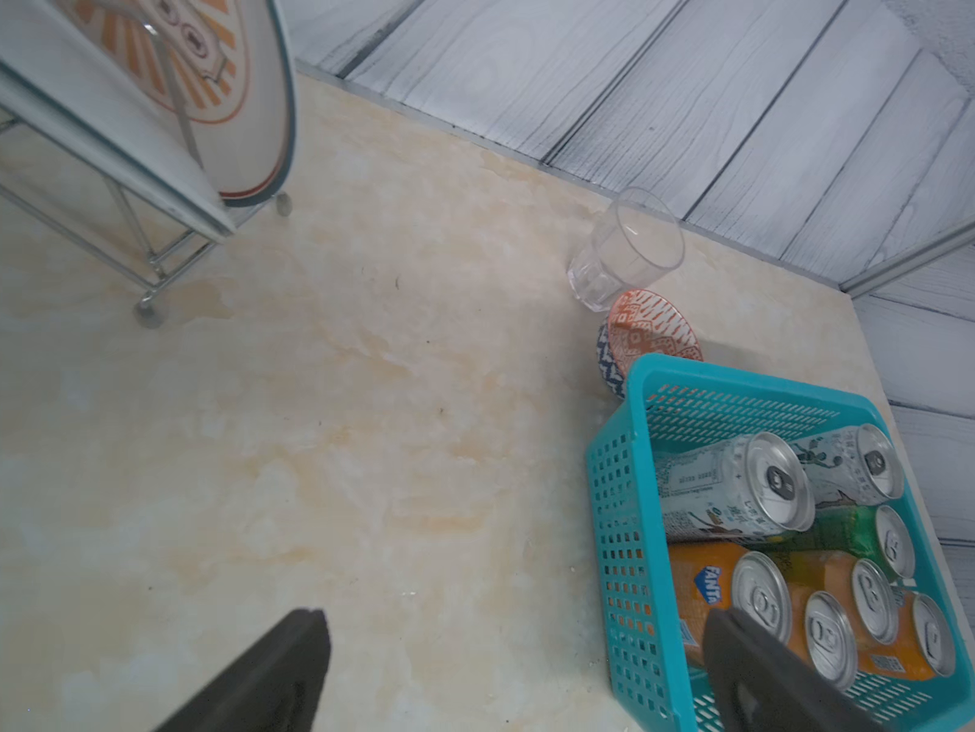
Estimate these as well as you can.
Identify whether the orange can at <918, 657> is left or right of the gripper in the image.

right

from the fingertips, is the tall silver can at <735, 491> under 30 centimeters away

Yes.

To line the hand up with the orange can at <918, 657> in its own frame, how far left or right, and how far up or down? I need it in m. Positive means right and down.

[0.31, 0.22]

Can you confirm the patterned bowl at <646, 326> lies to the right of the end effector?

Yes.

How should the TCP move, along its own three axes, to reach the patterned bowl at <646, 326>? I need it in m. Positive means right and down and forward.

[0.15, 0.05, 0.33]

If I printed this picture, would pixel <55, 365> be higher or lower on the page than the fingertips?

Higher.

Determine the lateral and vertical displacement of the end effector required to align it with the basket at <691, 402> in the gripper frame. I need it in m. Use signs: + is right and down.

[0.16, 0.08]

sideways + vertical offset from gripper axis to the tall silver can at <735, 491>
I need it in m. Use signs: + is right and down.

[0.14, 0.07]

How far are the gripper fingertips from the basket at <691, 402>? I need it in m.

0.29

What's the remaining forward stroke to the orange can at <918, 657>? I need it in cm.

12

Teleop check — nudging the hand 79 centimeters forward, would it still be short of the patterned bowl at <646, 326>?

No.

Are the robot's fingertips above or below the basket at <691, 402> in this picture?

Below.

